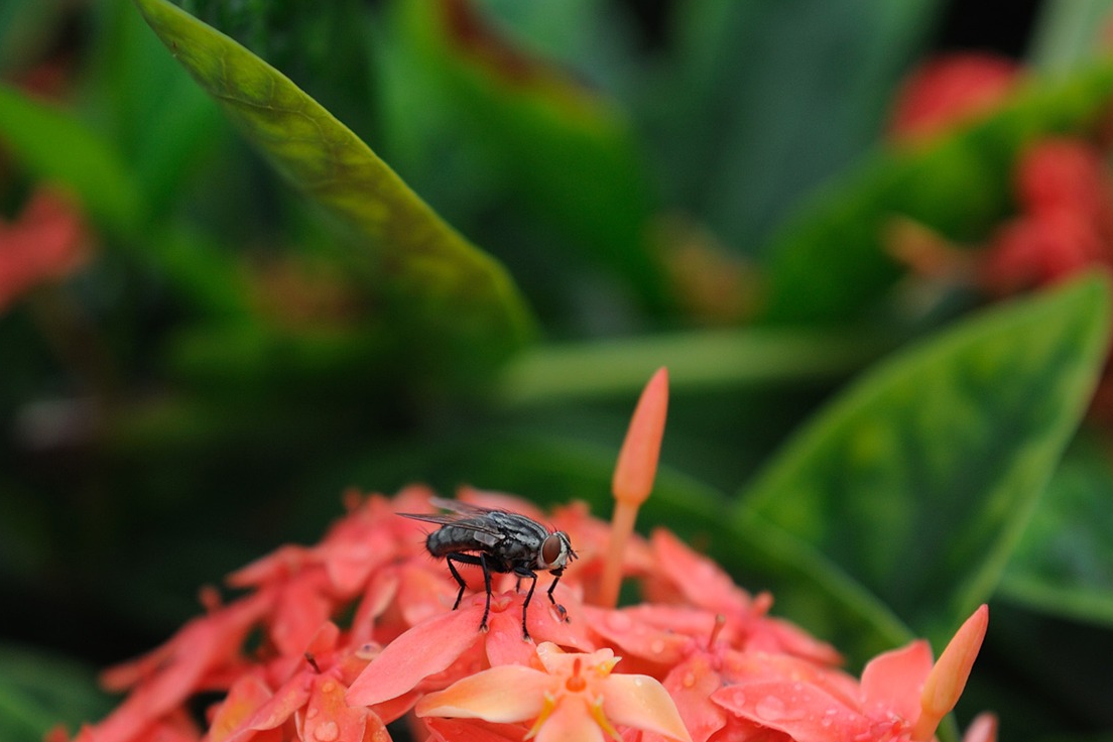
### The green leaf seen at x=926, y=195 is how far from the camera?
18.6 centimeters or so.

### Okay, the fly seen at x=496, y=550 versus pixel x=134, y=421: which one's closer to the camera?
The closer one is the fly seen at x=496, y=550.

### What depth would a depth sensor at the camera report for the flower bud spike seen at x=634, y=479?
12.1 centimeters, roughly.

